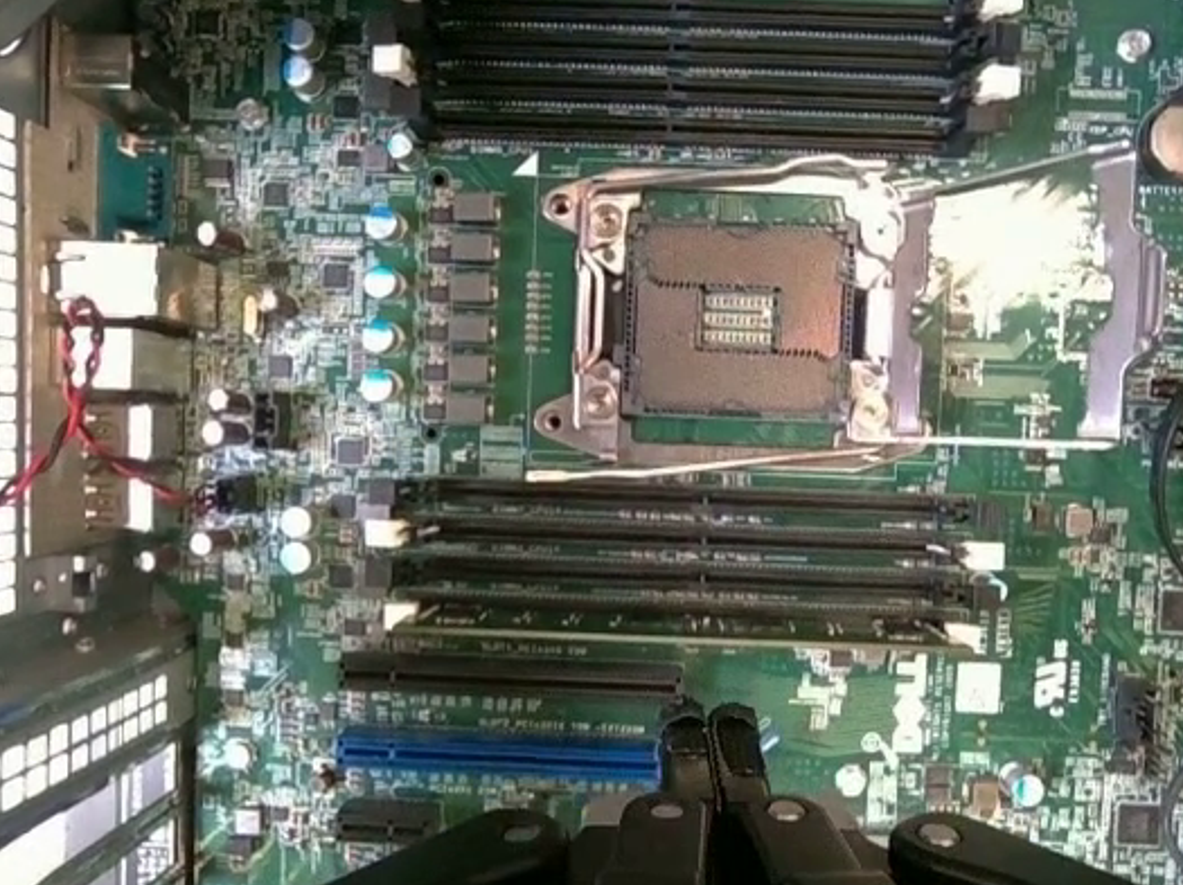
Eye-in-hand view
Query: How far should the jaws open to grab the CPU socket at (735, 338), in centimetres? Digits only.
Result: 5.8
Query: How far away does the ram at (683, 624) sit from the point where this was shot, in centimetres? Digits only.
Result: 23.1
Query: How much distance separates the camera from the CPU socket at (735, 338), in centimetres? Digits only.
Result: 22.8
